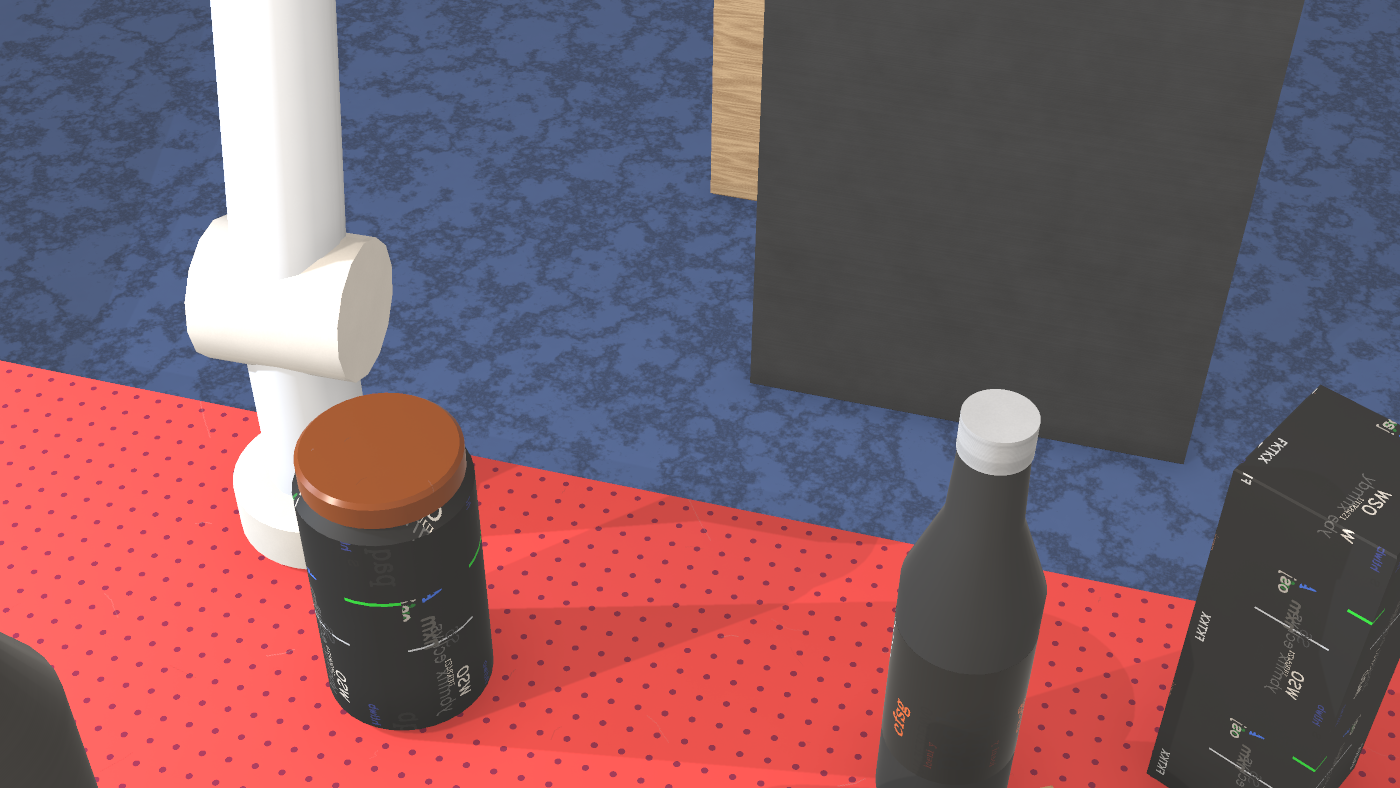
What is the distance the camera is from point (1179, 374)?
2.168 meters

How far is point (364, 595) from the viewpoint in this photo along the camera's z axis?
797mm

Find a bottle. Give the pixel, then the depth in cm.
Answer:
(967, 613), 73.0 cm

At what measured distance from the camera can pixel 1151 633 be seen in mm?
916

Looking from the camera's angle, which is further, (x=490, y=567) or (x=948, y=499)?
(x=490, y=567)

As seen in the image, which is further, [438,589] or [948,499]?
[438,589]

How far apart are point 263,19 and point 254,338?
0.152 metres

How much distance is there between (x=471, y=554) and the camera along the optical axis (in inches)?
32.16

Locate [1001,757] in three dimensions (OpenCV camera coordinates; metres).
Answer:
(0.131, 0.158, 0.798)

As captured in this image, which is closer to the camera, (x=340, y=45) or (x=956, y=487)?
(x=956, y=487)

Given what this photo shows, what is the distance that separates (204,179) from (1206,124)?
145.8 cm

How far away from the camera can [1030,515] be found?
2.195 metres

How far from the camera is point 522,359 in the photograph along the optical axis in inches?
94.26

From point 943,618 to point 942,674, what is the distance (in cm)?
3.1

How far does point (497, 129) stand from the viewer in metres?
2.785

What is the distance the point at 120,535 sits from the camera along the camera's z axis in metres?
0.958

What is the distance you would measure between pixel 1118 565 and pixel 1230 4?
658mm

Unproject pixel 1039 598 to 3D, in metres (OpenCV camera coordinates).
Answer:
(0.137, 0.082, 0.742)

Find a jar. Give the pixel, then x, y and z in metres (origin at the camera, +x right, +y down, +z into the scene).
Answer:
[394, 559], at (-0.130, 0.070, 0.782)
